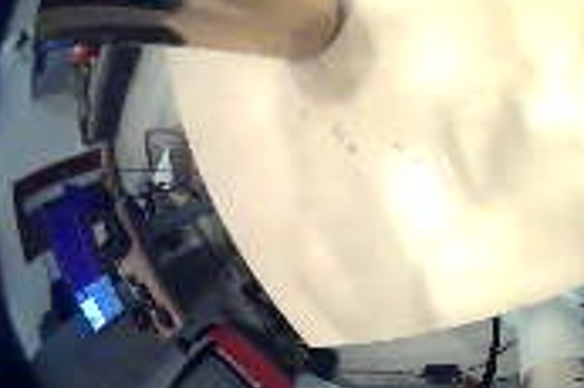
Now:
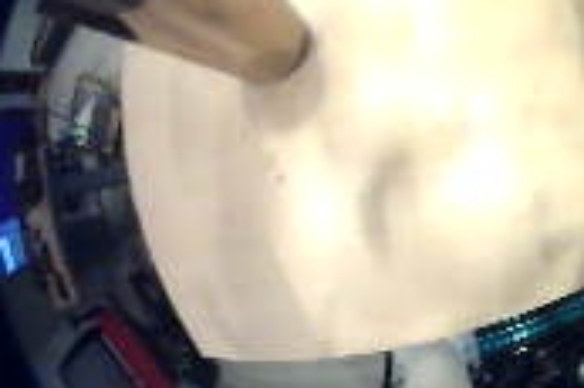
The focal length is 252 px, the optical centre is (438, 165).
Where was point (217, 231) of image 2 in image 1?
[303, 218]
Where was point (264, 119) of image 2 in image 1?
[321, 93]
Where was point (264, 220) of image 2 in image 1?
[346, 197]
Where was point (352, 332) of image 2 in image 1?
[459, 298]
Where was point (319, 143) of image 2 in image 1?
[381, 104]
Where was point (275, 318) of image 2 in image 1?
[374, 296]
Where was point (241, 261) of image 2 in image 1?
[331, 243]
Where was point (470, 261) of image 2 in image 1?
[576, 202]
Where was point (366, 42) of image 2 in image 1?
out of view
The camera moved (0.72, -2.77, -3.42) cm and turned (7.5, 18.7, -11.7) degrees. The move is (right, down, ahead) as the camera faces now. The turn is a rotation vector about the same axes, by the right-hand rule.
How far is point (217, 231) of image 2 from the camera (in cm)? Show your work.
Match in image 1: (303, 218)
Lens distortion: too large to triangulate
Depth ≈ 25.9 cm
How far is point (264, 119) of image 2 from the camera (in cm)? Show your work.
Match in image 1: (321, 93)
Lens distortion: too large to triangulate
Depth ≈ 25.9 cm
